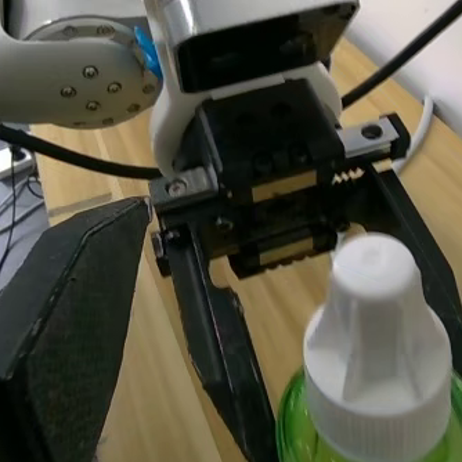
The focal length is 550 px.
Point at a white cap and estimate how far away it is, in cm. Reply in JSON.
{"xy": [378, 363], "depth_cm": 8.9}
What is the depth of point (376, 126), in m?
0.169
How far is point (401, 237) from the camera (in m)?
0.155
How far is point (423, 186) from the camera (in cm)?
36.6
